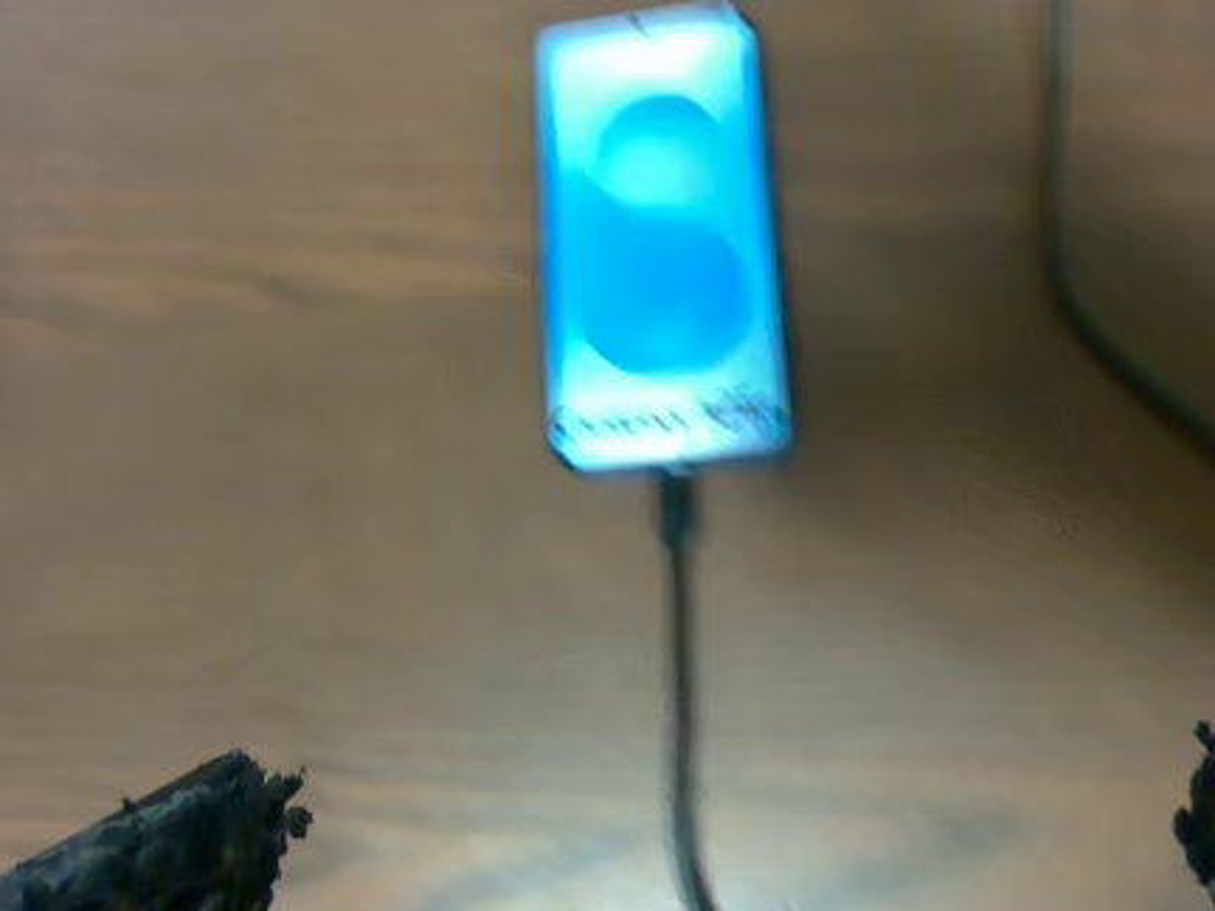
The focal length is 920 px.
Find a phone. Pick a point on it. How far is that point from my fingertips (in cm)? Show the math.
Where the fingertips would meet: pixel (709, 838), depth ≈ 9.5 cm
Phone: pixel (659, 265), depth ≈ 29.2 cm
Ahead = object depth − fingertip depth = 29.2 − 9.5 = 19.7 cm
Right of the fingertips ≈ -1.6 cm
Down from the fingertips ≈ -11.1 cm
Straight-line distance = √(ahead² + right² + down²) = √(19.7² + (-1.6)² + (-11.1)²) = 22.7 cm
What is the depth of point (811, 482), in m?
0.281
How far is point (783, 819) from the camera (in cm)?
26.1
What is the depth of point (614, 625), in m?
0.278
